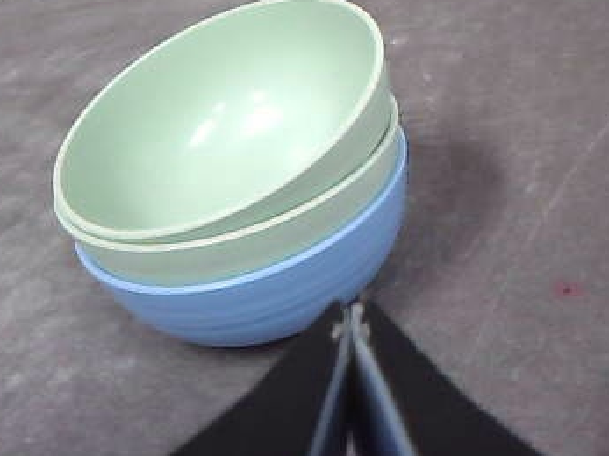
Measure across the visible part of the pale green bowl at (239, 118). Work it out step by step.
Actual size ≈ 13.1 cm
Edges: (53, 179), (384, 69)
Size in pixels = sqrt((384 - 53)^2 + (179 - 69)^2) = 349 px
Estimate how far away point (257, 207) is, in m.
0.250
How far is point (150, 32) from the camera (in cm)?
65.1
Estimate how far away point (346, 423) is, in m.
0.119
